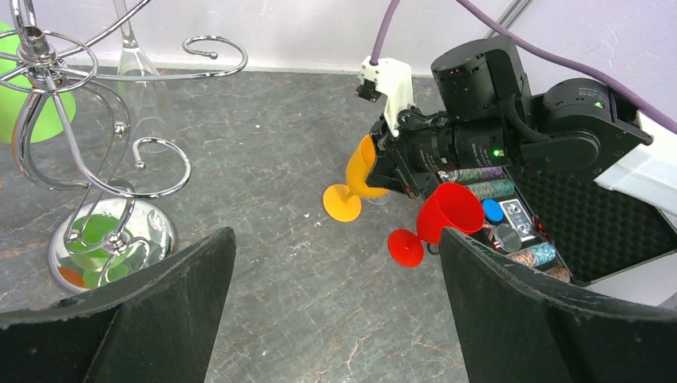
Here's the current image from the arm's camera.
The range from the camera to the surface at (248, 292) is 0.497 meters.
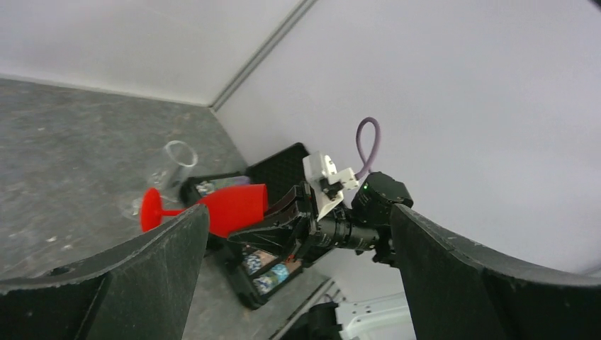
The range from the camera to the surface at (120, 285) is 0.074 meters.
